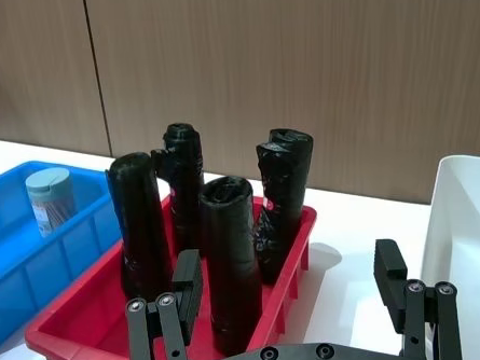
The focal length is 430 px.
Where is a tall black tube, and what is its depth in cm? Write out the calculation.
Pixel: (147, 270)
Edge pixels: (121, 229), (163, 223)
Size in the image = √((163 − 121)² + (229 − 223)²) = 42 px
Physical size ≈ 3.7 cm
Distance from the camera = focal length × physical size / size in the image = 430 × 3.7 / 42 = 37.9 cm
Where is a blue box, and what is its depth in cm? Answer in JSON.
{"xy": [1, 272], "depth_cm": 38.0}
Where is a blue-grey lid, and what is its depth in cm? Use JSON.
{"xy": [49, 183], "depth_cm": 50.4}
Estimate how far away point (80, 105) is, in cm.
74.7
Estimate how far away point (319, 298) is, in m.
0.44
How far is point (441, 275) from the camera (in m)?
0.47
